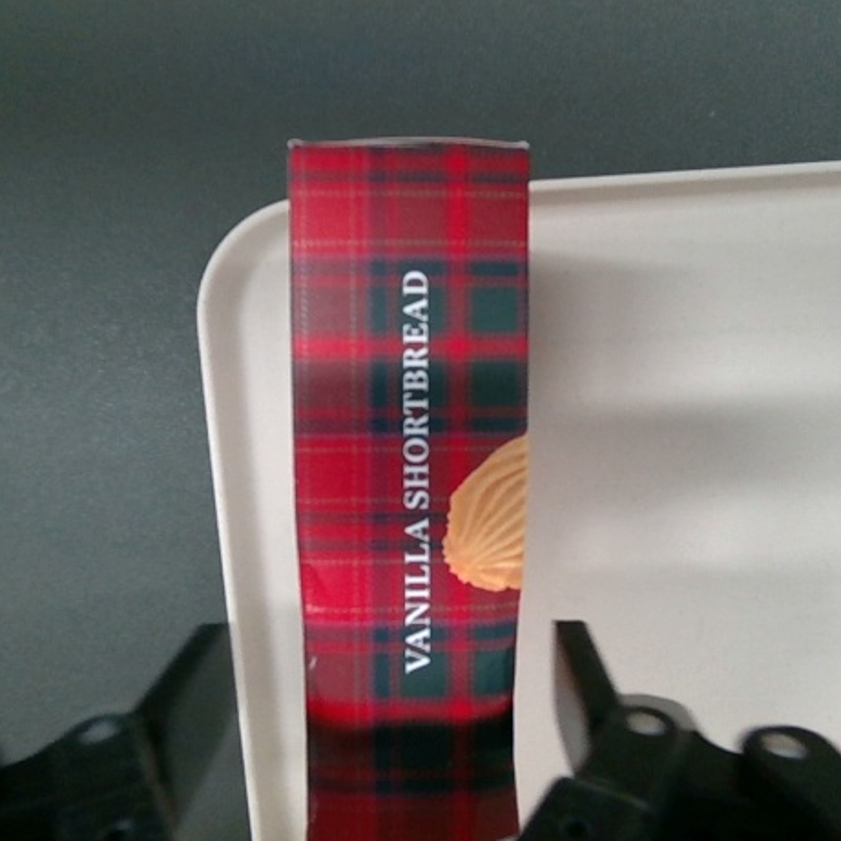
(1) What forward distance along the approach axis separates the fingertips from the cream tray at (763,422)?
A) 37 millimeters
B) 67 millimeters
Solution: B) 67 millimeters
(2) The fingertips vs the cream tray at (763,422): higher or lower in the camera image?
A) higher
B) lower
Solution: B) lower
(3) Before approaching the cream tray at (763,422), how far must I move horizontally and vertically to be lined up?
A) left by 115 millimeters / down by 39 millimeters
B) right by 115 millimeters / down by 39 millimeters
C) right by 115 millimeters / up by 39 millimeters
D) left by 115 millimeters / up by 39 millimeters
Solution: C) right by 115 millimeters / up by 39 millimeters
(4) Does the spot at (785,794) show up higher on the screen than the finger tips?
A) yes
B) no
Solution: B) no
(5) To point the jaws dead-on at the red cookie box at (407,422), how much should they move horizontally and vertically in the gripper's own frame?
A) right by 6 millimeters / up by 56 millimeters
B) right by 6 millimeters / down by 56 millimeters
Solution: A) right by 6 millimeters / up by 56 millimeters
